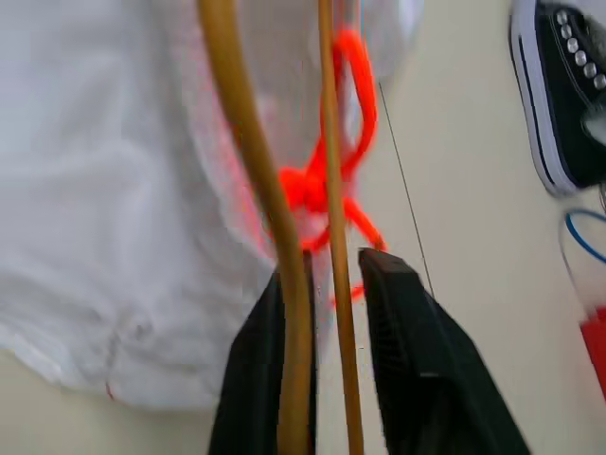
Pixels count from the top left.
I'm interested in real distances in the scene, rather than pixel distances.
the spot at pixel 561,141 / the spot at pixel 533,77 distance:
8.0 cm.
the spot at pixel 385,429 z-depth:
7.2 cm.
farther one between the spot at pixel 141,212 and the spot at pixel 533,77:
The spot at pixel 533,77.
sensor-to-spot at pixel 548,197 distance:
40.8 cm.
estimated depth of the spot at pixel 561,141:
38.7 cm.
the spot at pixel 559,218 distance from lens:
41.0 cm.
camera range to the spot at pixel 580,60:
40.3 cm.
